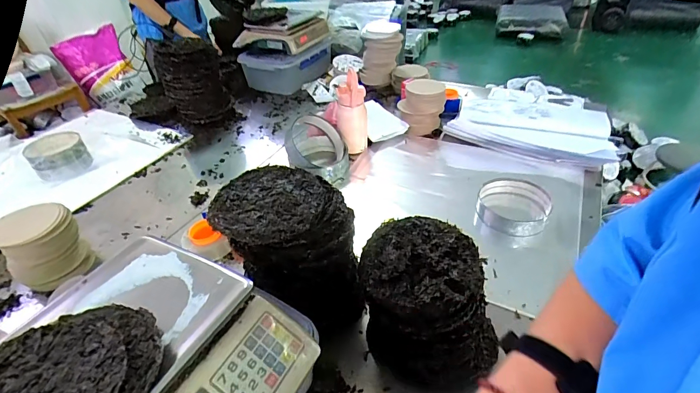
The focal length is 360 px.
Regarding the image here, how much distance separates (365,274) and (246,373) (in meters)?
0.241

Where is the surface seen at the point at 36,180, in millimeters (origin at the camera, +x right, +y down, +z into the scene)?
(-1056, -54, 1228)

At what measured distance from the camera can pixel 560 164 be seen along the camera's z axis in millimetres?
1152

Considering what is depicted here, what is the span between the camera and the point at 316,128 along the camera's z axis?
1181 millimetres

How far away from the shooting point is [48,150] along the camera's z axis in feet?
4.004

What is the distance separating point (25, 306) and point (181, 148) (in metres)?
0.643

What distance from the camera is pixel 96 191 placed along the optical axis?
1.176 metres

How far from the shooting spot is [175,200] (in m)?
1.085

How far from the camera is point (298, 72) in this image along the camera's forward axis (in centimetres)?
153.0

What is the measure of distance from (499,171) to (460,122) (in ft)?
0.746

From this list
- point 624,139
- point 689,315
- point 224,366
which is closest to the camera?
point 689,315

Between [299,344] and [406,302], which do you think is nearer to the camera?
[299,344]

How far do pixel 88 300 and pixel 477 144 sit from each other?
120.2 cm

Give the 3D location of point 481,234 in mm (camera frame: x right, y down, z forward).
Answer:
(361, 103, 1000)

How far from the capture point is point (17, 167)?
3.969 ft

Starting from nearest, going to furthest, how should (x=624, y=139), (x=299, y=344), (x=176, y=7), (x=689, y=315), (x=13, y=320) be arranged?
(x=689, y=315)
(x=299, y=344)
(x=13, y=320)
(x=176, y=7)
(x=624, y=139)

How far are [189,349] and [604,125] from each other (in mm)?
1506

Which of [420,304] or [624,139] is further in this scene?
[624,139]

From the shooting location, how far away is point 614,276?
0.309m

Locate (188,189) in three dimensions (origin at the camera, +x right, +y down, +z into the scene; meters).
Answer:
(-0.494, -0.022, 1.117)

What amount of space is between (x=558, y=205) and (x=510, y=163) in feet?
0.659

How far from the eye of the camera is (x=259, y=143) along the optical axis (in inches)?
51.50

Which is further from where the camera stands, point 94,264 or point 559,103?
point 559,103
